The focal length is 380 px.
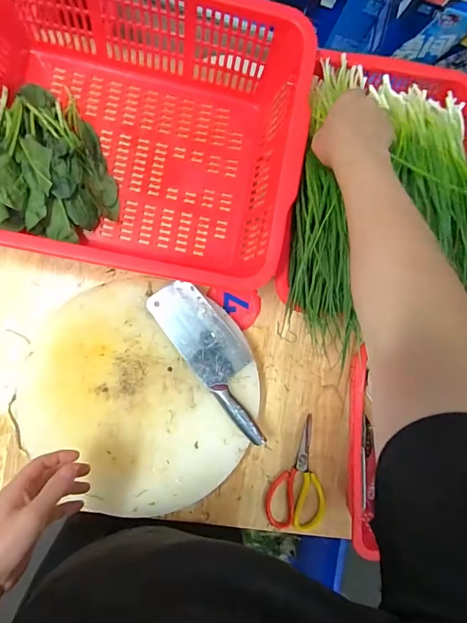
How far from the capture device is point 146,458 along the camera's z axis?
597 millimetres

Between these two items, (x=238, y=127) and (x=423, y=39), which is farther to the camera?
(x=423, y=39)

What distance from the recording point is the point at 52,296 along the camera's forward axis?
0.631 metres

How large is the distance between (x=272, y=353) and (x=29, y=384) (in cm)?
39.0

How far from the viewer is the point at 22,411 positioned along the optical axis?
0.583m

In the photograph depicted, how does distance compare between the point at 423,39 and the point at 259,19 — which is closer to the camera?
the point at 259,19

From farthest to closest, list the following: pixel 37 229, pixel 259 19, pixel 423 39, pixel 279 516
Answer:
pixel 423 39
pixel 279 516
pixel 37 229
pixel 259 19

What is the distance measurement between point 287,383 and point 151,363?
237 mm

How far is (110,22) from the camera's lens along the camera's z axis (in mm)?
579

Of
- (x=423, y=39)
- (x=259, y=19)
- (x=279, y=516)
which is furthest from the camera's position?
(x=423, y=39)

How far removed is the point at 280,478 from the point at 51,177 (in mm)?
611

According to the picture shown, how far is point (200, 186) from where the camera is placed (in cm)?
66.1

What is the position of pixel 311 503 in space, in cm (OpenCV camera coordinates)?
(13.4, 33.3, 66.1)

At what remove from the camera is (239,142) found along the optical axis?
26.35 inches

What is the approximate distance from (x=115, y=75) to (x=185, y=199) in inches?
9.07

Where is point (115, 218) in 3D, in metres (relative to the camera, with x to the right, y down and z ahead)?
(-0.194, -0.152, 0.635)

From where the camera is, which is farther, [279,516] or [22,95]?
[279,516]

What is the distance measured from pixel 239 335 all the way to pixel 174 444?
0.201m

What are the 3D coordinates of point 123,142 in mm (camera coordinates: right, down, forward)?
(-184, -281, 646)

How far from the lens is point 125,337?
0.600 metres

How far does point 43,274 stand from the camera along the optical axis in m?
0.626

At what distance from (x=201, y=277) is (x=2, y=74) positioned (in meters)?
0.442

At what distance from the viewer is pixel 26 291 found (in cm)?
62.3
